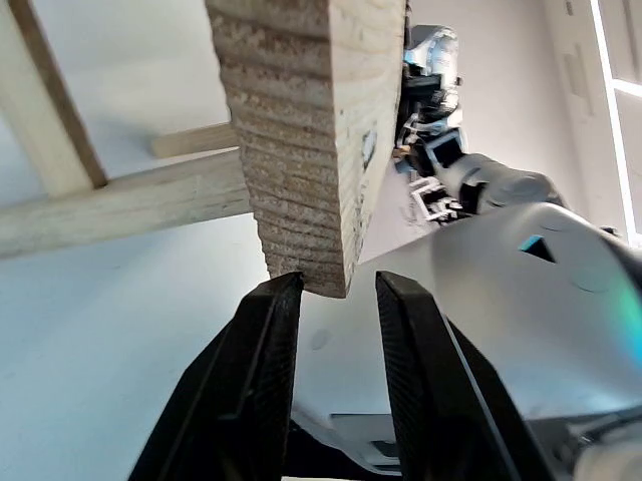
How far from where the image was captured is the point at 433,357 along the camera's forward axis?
0.061m

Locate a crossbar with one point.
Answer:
[119, 204]

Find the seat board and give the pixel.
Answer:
(301, 129)

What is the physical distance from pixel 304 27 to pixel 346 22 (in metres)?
0.012

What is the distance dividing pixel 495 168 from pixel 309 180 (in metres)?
0.340

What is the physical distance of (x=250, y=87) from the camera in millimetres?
70

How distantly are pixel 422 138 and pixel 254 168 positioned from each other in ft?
1.116

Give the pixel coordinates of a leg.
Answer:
(44, 111)

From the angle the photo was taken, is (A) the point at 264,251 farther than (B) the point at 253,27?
Yes

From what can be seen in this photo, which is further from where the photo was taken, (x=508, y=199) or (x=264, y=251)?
(x=508, y=199)

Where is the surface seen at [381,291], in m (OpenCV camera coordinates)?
(0.016, 0.010, 0.091)

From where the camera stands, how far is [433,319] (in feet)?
0.226

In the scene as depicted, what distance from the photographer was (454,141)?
37.9cm

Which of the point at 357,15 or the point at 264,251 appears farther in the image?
the point at 264,251

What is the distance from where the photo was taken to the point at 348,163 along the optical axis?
0.282 ft

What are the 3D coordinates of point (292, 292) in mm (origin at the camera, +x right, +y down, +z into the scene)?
(-11, 9, 87)

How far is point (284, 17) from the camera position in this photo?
6.0cm

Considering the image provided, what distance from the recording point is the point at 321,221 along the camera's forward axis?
89 millimetres

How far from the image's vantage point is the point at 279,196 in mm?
87
